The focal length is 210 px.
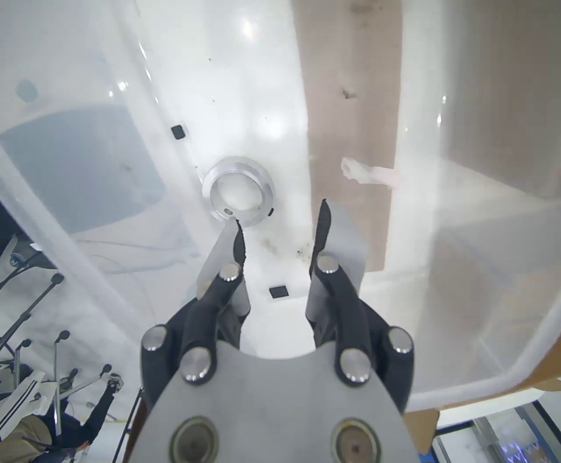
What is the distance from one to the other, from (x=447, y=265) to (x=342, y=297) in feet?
0.443

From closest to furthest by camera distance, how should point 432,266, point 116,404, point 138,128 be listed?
1. point 138,128
2. point 432,266
3. point 116,404

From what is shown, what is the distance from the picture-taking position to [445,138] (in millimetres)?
132

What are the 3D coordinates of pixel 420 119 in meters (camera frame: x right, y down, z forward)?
(0.089, -0.065, 0.128)

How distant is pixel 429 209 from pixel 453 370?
0.397ft

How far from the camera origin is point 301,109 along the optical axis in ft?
0.413

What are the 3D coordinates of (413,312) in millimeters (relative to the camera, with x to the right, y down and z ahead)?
(146, 98, 225)

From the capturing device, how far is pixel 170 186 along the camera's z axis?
0.152 meters

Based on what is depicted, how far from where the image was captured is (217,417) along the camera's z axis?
48mm

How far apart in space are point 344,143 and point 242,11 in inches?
3.57

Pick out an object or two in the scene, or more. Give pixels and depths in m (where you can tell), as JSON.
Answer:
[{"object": "silver metal ring", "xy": [239, 188]}, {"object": "brown flat strip", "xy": [350, 101], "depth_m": 0.123}]

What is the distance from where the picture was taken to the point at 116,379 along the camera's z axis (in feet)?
5.171

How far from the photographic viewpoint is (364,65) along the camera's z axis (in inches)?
4.48

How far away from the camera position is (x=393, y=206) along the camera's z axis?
159mm

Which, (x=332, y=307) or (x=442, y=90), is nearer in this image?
(x=332, y=307)

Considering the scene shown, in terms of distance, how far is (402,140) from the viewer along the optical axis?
0.135 metres

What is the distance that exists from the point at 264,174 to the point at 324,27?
0.087m

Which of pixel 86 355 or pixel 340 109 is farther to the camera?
pixel 86 355
